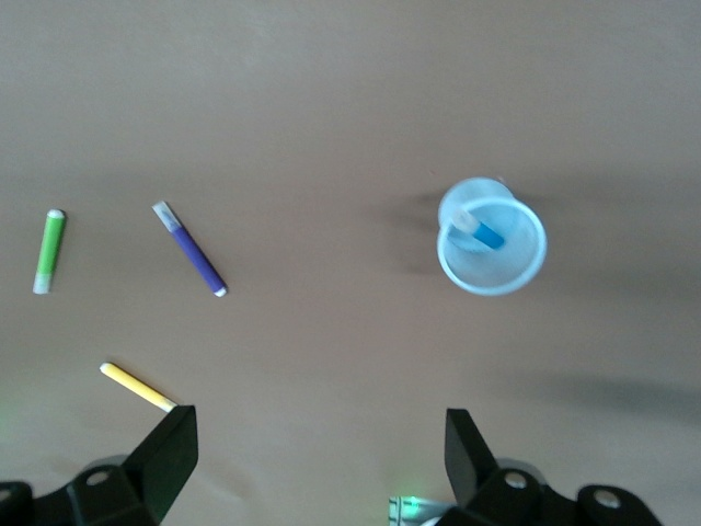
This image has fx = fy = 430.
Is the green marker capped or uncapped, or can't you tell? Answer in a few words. It looks capped.
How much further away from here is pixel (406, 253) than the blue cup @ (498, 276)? Close to 3.1 in.
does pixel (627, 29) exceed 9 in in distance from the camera yes
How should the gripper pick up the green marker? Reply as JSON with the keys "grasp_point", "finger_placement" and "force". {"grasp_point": "middle of the barrel", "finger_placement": "one finger on each long side, closing across the barrel", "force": "gentle but firm"}
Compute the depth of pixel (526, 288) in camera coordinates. About 18.8 in.
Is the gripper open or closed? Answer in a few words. It is open.
